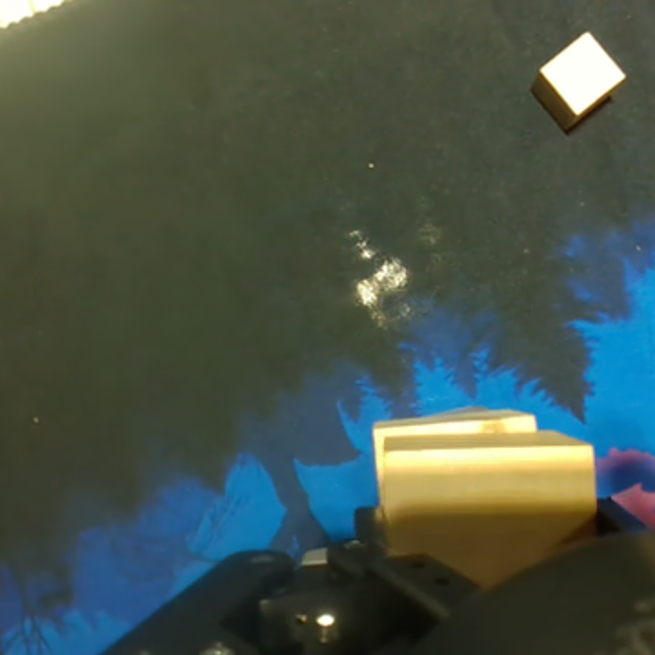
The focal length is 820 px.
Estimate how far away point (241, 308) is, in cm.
44.3
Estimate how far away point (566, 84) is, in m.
0.411
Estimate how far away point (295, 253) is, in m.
0.443
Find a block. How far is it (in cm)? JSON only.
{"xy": [579, 79], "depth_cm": 41.1}
